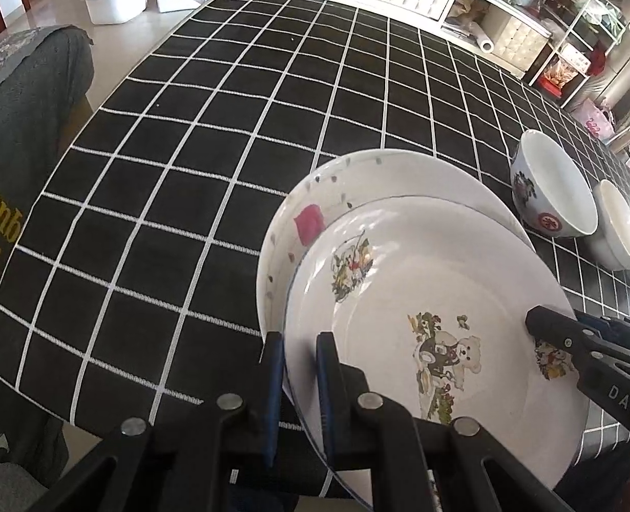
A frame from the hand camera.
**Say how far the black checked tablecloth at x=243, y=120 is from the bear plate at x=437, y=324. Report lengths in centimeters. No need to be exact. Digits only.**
20

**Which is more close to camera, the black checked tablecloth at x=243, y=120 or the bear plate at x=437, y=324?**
bear plate

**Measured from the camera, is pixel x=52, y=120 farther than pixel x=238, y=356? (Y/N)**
Y.

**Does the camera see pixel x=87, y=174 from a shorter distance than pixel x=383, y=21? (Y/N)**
Y.

